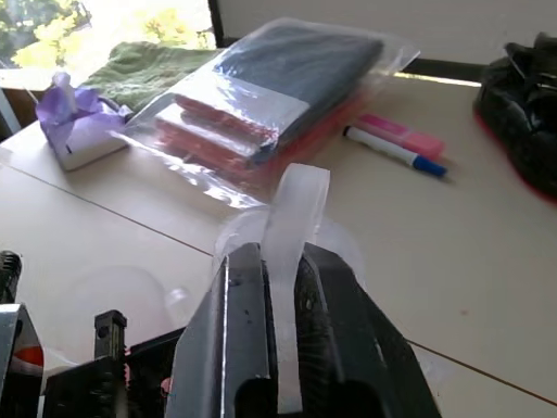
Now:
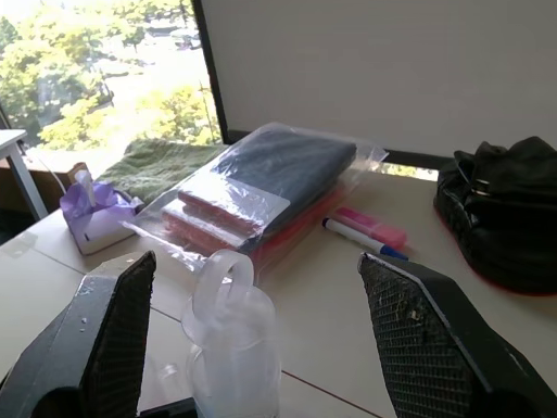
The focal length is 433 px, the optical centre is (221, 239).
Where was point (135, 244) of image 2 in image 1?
[125, 158]
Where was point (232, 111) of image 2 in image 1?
[230, 15]
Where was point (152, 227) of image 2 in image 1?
[145, 138]
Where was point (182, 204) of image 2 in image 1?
[180, 110]
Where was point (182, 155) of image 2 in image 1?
[176, 60]
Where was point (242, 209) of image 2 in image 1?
[252, 113]
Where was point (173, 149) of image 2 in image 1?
[164, 53]
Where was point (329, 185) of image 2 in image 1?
[352, 87]
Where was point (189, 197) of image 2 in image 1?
[188, 100]
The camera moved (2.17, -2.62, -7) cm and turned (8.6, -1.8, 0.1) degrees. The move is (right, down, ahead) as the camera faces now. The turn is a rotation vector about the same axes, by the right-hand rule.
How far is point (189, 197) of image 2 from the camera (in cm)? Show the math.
In image 1: (188, 100)
Lens distortion: small
Corrected for the turn = (188, 100) rotated by (-8.6, 1.8, -0.1) degrees = (202, 169)
Shift in y = 169 - 197 = -28 px
Pixels from centre = 169 - 239 = -70 px
Depth = (focal length × move down - pixels from centre × move ahead) / shift = (433 × (-2.62) - (-70) × (-7)) / (-28) = (-1134.46 - 490) / (-28) = -1624.46 / (-28) = 58.0 cm
